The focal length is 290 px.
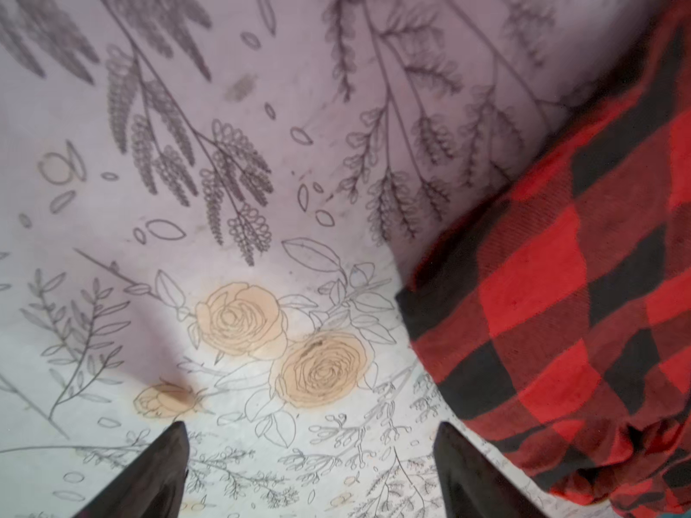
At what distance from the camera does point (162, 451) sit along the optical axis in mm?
72

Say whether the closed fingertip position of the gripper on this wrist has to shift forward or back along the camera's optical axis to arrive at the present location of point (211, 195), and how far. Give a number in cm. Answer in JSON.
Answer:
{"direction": "back", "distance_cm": 2.3}

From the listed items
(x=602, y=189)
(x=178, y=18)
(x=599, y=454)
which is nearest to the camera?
(x=178, y=18)

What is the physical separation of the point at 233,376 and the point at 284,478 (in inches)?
2.95

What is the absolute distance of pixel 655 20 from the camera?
0.299ft

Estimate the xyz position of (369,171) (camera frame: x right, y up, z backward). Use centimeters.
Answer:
(0.6, 2.2, -8.0)

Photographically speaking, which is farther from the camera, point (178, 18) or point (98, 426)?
point (98, 426)

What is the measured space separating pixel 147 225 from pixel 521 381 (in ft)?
0.515

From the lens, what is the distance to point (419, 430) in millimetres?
159

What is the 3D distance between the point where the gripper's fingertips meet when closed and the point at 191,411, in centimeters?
4.5

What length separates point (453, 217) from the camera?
0.324 feet

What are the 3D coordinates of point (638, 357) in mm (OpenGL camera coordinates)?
(158, -50, -174)

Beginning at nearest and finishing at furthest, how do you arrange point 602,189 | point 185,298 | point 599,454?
point 185,298 < point 602,189 < point 599,454

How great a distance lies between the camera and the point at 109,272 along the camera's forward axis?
67 mm

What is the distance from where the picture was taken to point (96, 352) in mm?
75

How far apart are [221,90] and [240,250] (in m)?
0.036

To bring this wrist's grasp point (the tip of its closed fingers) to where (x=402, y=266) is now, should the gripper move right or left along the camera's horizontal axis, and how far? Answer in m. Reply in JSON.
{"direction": "right", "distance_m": 0.030}

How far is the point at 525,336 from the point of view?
12.4cm

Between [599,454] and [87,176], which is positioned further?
[599,454]

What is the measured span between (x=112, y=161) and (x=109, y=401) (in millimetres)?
72

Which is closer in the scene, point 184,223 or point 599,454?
point 184,223

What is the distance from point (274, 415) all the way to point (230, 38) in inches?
4.56

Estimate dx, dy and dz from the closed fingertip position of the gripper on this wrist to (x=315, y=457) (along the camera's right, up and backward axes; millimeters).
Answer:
(-4, -37, -46)

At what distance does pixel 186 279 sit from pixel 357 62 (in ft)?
0.218

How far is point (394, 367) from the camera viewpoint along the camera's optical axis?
12.5 centimetres

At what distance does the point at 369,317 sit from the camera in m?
0.106

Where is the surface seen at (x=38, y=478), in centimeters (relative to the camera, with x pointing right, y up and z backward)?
(-10.7, -7.1, -8.7)
